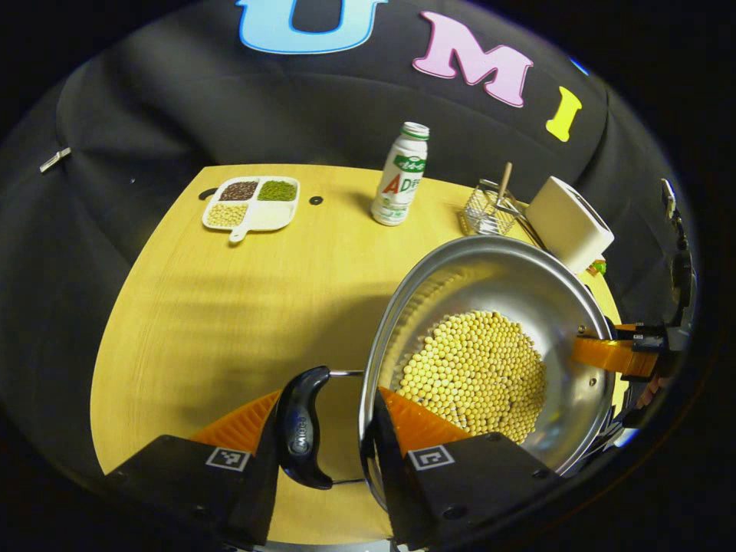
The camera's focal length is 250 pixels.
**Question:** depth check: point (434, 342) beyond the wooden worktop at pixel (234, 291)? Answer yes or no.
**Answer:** no

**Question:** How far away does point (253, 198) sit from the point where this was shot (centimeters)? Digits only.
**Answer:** 38.0

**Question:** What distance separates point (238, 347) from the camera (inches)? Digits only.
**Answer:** 9.6

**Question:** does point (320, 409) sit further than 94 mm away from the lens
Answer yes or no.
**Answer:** yes

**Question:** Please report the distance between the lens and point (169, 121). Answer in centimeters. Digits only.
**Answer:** 31.4

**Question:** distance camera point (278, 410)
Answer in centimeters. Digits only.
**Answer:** 9.8

